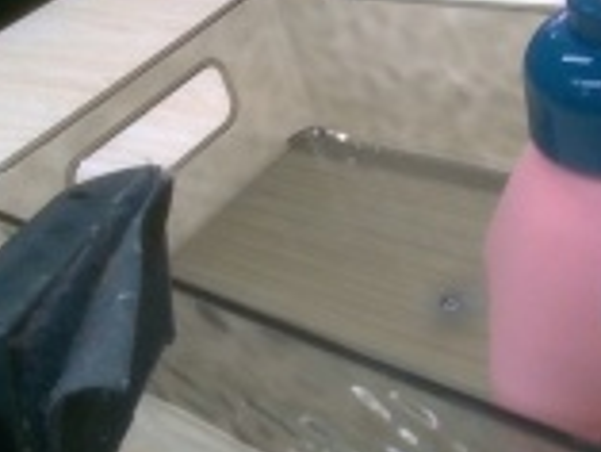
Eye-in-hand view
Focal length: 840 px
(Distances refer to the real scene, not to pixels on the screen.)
| point (x=465, y=28) / point (x=308, y=247) distance | 105 mm |
| point (x=465, y=28) camera depth | 304 mm |
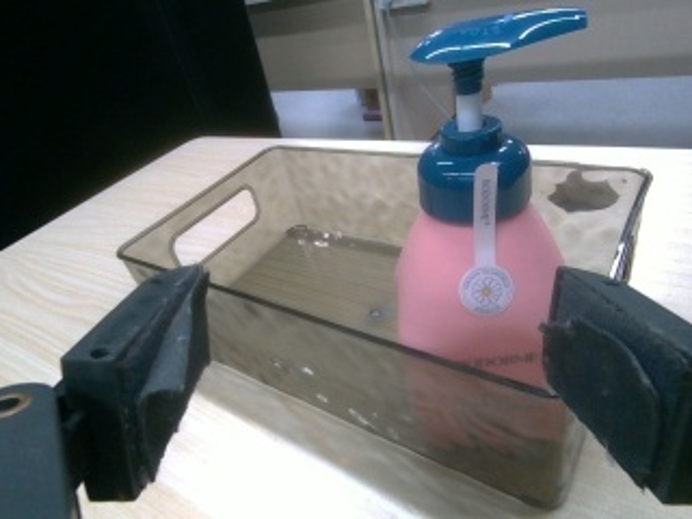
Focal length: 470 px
| point (x=433, y=74) / the pink pump bottle near (x=478, y=284) distance | 1582 mm |
| point (x=37, y=165) camera depth | 1027 mm |
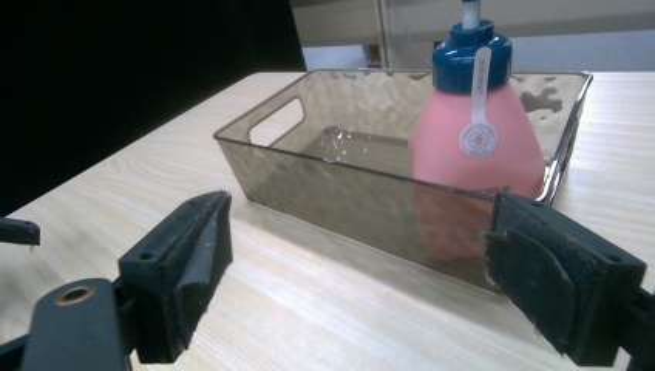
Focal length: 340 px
| point (x=133, y=116) / point (x=280, y=194) distance | 982 mm |
| point (x=39, y=142) camera depth | 848 mm |
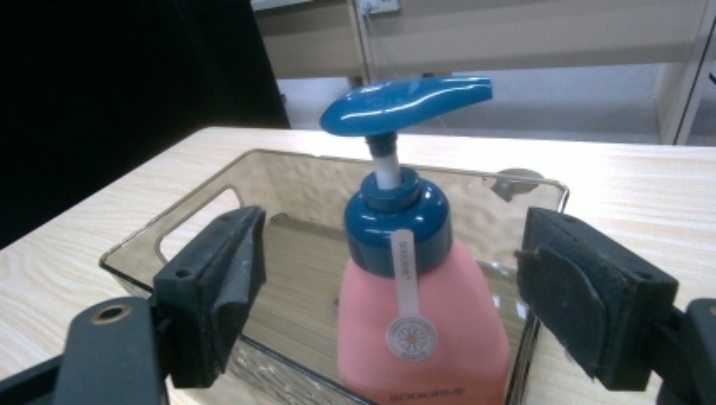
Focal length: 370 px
| the bottle near (x=423, y=321) / point (x=100, y=255) distance | 400 mm |
| the bottle near (x=423, y=321) camera depth | 126 mm |
